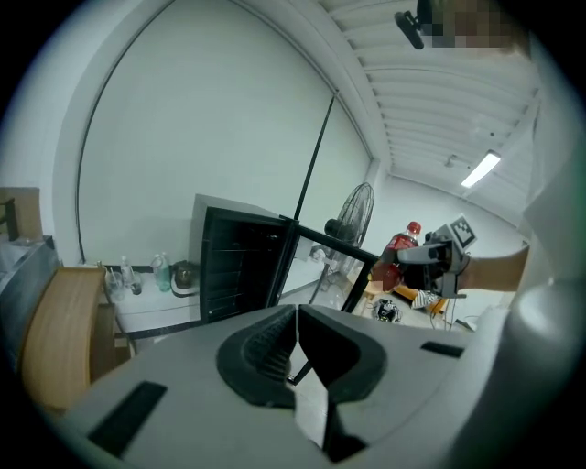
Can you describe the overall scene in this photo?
A wide fisheye view shows a white-walled room with a small open fridge, a standing fan and a low white surface holding bottles and other items. On the right, an arm reaches in with a gripper holding a bottle. Dark gripper jaws fill the lower middle of the view.
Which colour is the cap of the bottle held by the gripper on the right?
Red
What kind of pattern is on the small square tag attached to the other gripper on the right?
A black-and-white fiducial marker pattern
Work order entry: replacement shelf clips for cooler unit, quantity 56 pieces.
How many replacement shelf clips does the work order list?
The work order lists 56 pieces.
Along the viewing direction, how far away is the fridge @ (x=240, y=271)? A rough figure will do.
About 36 inches.
